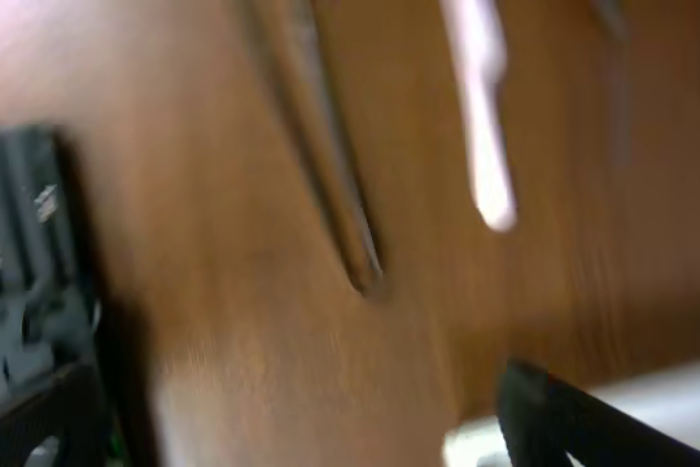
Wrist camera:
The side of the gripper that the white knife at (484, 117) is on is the right.
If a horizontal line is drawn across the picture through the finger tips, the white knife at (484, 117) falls above it.
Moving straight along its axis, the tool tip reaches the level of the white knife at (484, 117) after 0.21 m.
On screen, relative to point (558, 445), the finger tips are higher.
